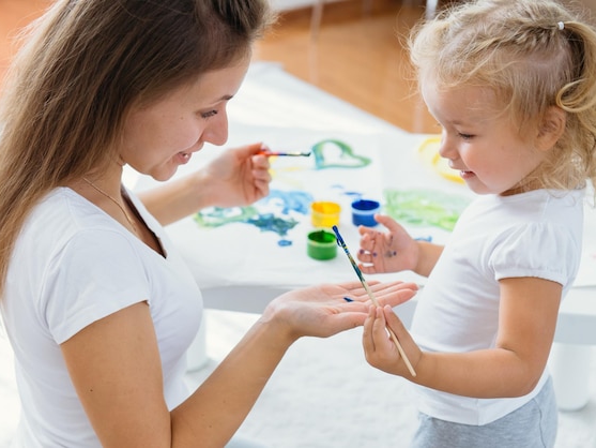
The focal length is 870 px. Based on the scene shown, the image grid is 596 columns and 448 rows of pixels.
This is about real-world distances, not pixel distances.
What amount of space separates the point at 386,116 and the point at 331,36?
0.99m

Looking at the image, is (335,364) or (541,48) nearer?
(541,48)

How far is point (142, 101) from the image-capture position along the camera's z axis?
3.47 ft

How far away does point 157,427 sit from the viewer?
1.04 metres

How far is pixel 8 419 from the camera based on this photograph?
208 centimetres

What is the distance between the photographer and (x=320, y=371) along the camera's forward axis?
7.30 feet

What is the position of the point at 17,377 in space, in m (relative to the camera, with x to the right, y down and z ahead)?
(-0.40, 0.22, 1.24)

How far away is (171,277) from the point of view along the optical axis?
1152 millimetres

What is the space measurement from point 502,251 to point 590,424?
1.05 m

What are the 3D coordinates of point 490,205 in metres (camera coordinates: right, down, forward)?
(0.28, -0.03, 1.28)

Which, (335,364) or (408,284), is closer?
(408,284)

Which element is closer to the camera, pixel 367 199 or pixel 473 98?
pixel 473 98

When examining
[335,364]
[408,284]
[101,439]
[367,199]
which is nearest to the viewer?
[101,439]

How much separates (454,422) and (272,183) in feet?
2.38

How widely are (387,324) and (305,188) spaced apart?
77 cm

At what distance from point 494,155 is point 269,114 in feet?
7.79

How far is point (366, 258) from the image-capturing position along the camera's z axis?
152 cm

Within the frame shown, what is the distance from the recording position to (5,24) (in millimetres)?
4306

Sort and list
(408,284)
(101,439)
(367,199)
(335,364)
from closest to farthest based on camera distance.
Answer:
(101,439) → (408,284) → (367,199) → (335,364)

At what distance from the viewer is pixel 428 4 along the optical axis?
162 inches

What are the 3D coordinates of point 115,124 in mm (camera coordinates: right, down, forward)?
(-222, -120, 1060)

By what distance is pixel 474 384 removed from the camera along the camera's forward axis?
1149 mm

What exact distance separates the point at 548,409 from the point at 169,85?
31.1 inches
